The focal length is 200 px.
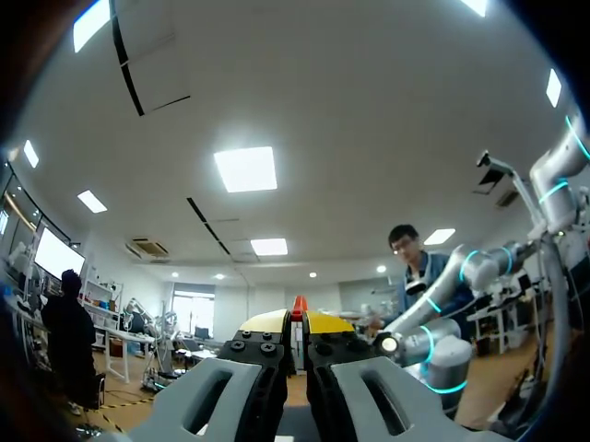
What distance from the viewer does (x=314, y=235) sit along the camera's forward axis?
323.6 centimetres

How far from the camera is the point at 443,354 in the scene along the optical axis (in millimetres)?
251

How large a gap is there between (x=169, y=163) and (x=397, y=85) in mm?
2322

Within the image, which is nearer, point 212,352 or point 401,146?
point 401,146

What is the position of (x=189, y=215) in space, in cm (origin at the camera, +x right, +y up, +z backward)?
(-159.3, 18.5, -251.0)

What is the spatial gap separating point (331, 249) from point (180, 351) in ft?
10.254

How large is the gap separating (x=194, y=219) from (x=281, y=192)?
55.94 inches

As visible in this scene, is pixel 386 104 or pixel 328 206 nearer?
pixel 386 104

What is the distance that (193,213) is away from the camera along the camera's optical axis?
248.9 cm

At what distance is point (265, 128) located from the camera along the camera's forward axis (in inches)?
60.24

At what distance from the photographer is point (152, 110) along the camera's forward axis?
1127 mm

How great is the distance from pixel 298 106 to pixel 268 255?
290.8 centimetres

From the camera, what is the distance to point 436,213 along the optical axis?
2.823 metres

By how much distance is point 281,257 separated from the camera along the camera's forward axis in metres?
3.921

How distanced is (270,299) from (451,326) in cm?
521.2

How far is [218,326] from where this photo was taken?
4.753 metres

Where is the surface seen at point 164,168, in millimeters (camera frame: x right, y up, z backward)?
(-1513, 661, -1738)

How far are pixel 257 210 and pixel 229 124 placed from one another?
1.294m

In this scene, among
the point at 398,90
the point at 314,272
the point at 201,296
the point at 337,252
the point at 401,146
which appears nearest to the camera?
the point at 398,90

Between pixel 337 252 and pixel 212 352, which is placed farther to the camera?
pixel 337 252

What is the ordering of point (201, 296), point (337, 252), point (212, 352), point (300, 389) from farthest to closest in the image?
point (201, 296) → point (337, 252) → point (300, 389) → point (212, 352)

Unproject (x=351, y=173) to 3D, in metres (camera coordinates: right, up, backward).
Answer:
(0.582, 0.605, -2.069)

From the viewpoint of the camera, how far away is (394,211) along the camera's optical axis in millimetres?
2742
